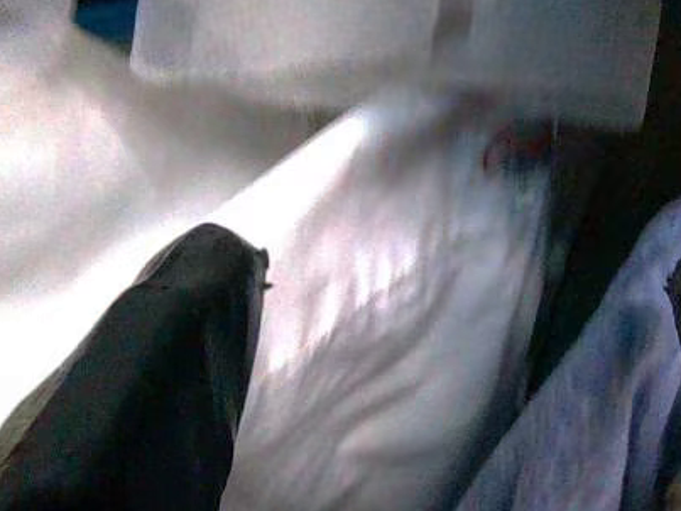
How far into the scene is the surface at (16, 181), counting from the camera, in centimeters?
18.1 centimeters, roughly.

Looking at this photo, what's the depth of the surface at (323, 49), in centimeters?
I'd say 15.6 centimeters.

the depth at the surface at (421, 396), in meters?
I'd estimate 0.264 meters.

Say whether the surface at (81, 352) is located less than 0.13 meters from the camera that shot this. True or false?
true

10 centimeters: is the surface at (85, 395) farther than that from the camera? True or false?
false

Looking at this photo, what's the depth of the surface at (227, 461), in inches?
About 3.6 inches from the camera.

